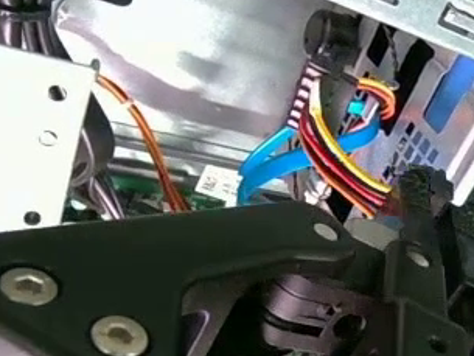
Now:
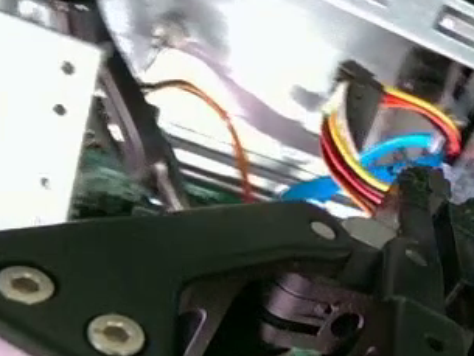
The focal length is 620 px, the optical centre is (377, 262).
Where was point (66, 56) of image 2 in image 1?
[54, 80]
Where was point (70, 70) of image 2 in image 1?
[60, 95]
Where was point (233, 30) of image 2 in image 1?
hidden
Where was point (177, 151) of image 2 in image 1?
hidden
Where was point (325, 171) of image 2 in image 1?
[230, 140]
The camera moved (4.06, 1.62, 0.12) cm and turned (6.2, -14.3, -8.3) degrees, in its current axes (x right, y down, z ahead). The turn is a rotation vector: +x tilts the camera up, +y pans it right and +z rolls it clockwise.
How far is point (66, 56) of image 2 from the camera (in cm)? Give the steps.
Match in image 1: (54, 80)
Lens distortion: too large to triangulate
Depth by eye ≈ 13.1 cm
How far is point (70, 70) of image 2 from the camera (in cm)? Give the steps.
Match in image 1: (60, 95)
Lens distortion: small
With the camera's turn undone = (60, 95) rotated by (-6.2, 14.3, 8.3) degrees = (260, 147)
Parallax in x = 260 - 70 = 190 px
Pixels from centre = 260 - 377 = -117 px
Depth = (focal length * move right - pixels from centre * move ahead) / parallax = (620 * 4.06 - (-117) * 0.12) / 190 = (2517.2 - (-14.04)) / 190 = 2531.24 / 190 = 13.3 cm
